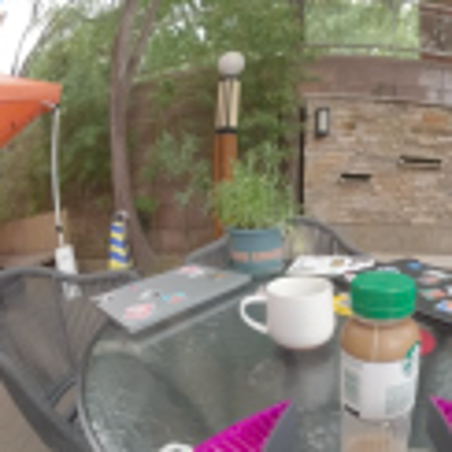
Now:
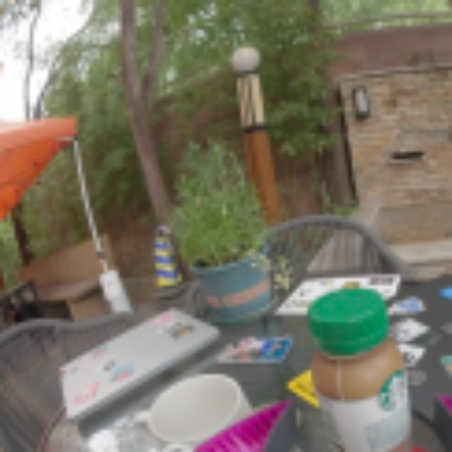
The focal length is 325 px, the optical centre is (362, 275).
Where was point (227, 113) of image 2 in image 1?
[198, 110]
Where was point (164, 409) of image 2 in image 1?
[271, 293]
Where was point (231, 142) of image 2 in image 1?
[199, 139]
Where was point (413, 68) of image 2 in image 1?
[375, 97]
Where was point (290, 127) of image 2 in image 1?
[257, 135]
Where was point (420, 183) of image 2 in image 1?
[364, 204]
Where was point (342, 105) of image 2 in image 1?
[305, 122]
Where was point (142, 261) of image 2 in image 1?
[90, 243]
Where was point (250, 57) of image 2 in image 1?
[235, 61]
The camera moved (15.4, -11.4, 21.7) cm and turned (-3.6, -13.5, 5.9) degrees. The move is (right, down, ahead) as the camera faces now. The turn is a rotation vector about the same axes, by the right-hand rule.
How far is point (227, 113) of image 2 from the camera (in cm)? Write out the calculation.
Match in image 1: (198, 110)
Lens distortion: too large to triangulate
Estimated depth ≈ 284.1 cm
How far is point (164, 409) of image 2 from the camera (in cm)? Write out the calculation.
Match in image 1: (271, 293)
Lens distortion: too large to triangulate
Estimated depth ≈ 22.7 cm
